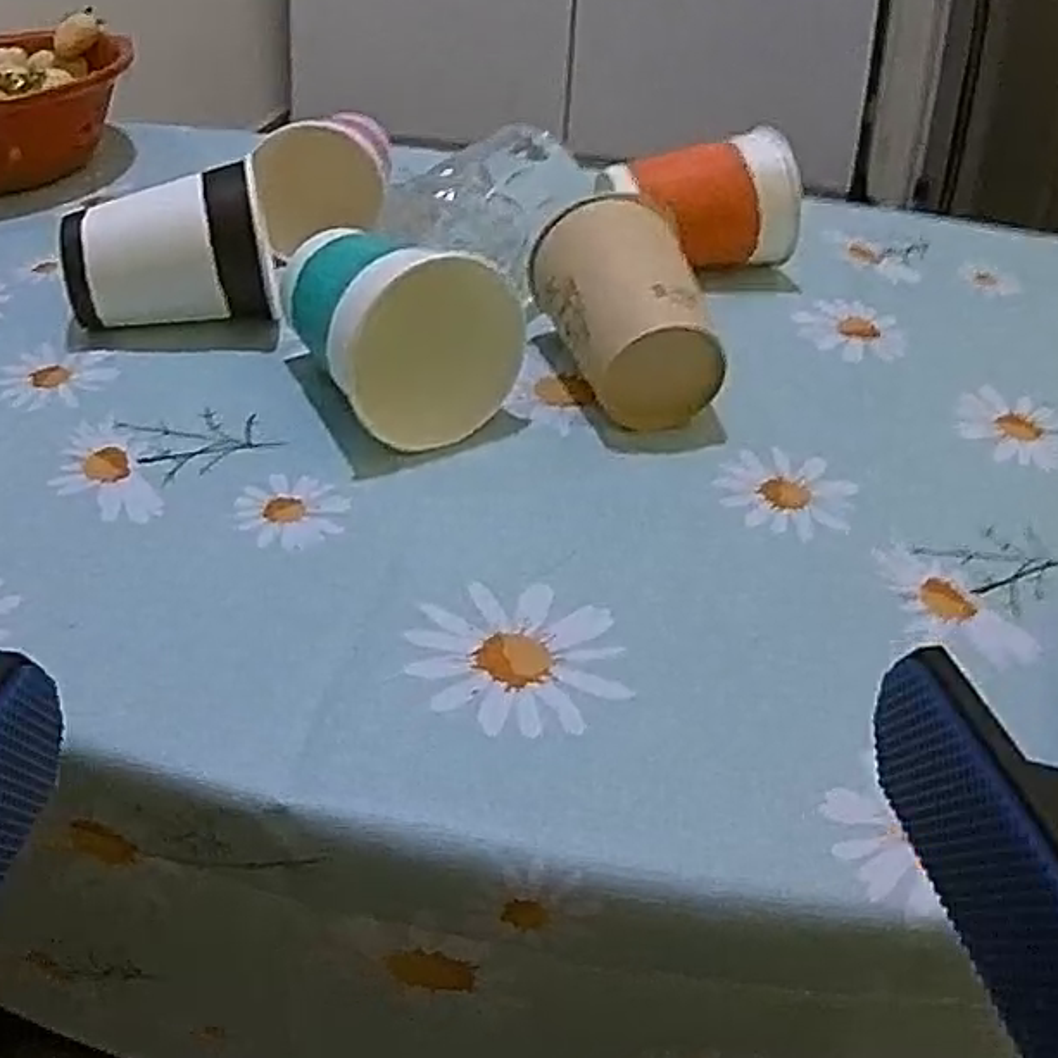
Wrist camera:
**Question:** With a barrier placed midway between the teal-sleeved cup located at <409, 333> and the brown cup located at <611, 271>, which side of it in the image, left or right, would the arm reach to grab the brown cup located at <611, 271>?
**Answer:** right

**Question:** If a visual-servo error is the orange-sleeved cup located at <727, 194>'s pixel position minus the teal-sleeved cup located at <409, 333>'s, does the x part of that error point left or right?
**Answer:** right

**Question:** In an unaltered print of this photo, which half, left or right, should you tell a friend to check for the orange-sleeved cup located at <727, 194>?
**Answer:** right

